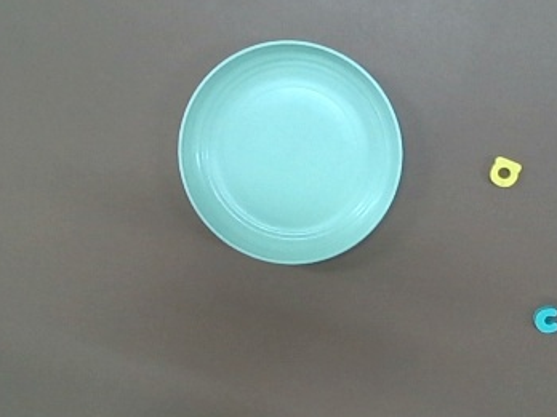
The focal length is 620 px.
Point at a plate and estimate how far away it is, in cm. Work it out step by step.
Position in the image: (292, 146)
Opposite edges: (185, 117), (396, 187)
Apparent size = √((396 − 185)² + (187 − 117)²) = 222 px
Real size ≈ 19.6 cm
Distance from the camera = focal length × real size / apparent size = 620 × 19.6 / 222 = 54.7 cm
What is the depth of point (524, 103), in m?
0.548
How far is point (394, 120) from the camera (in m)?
0.531
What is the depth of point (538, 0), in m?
0.530
